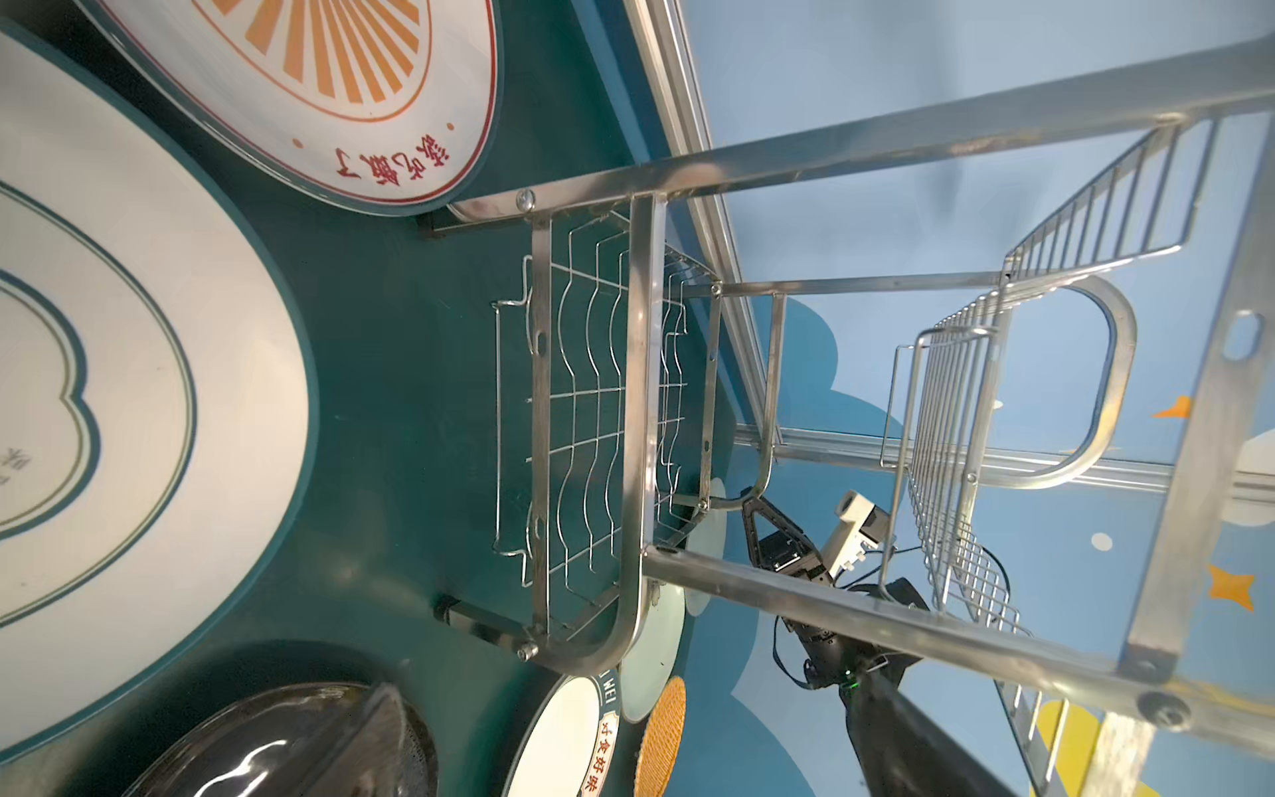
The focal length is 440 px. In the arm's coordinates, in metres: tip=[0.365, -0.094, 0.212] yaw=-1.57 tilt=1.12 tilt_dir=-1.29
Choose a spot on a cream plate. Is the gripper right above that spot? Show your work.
Cream plate: at (157, 436)
Going straight down, the gripper lands at: (221, 525)
Offset right in the image ≈ -0.011 m
Offset up in the image ≈ 0.035 m
Image right, in the arm's axes = (cos(yaw), sin(yaw)) = (cos(-1.57), sin(-1.57)) = (0.001, -1.000)
Image up, in the arm's axes = (-sin(yaw), cos(yaw)) = (1.000, 0.001)
Move = offset right * image right + offset up * image up = -0.011 * (0.001, -1.000) + 0.035 * (1.000, 0.001) = (0.035, 0.011) m
New position = tip + move = (0.365, -0.094) + (0.035, 0.011) = (0.400, -0.083) m
Distance to move = sqrt(0.035^2 + 0.011^2) = 0.037 m
Lined up (within 0.02 m)? 0.037 >= 0.02, so no
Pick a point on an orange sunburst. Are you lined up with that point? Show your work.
Orange sunburst: at (342, 54)
Going straight down, the gripper lands at: (221, 525)
Offset right in the image ≈ 0.077 m
Offset up in the image ≈ 0.186 m
Image right, in the arm's axes = (cos(yaw), sin(yaw)) = (cos(-1.57), sin(-1.57)) = (0.001, -1.000)
Image up, in the arm's axes = (-sin(yaw), cos(yaw)) = (1.000, 0.001)
Move = offset right * image right + offset up * image up = 0.077 * (0.001, -1.000) + 0.186 * (1.000, 0.001) = (0.186, -0.077) m
New position = tip + move = (0.365, -0.094) + (0.186, -0.077) = (0.551, -0.171) m
Distance to move = sqrt(0.186^2 + (-0.077)^2) = 0.201 m
Lined up (within 0.02 m)? 0.201 >= 0.02, so no
